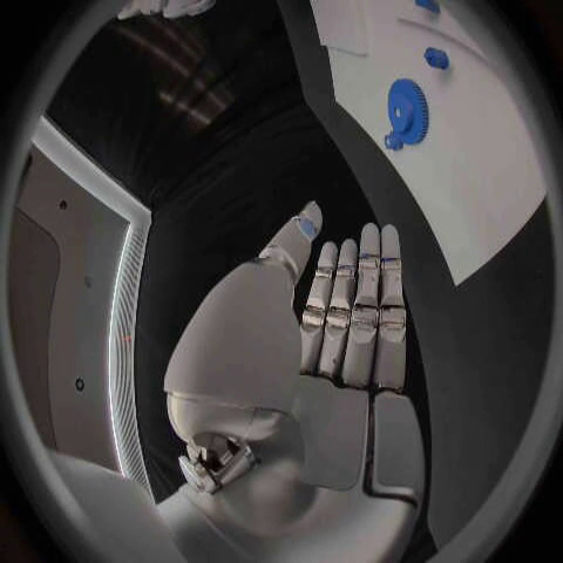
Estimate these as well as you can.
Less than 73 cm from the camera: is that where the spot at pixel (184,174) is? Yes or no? No.
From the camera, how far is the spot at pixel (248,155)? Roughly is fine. Approximately 107 cm.
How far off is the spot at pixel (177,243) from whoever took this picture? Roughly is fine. Approximately 117 cm.
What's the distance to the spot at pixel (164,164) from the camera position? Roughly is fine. Approximately 115 cm.
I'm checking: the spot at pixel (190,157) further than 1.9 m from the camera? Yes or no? No.
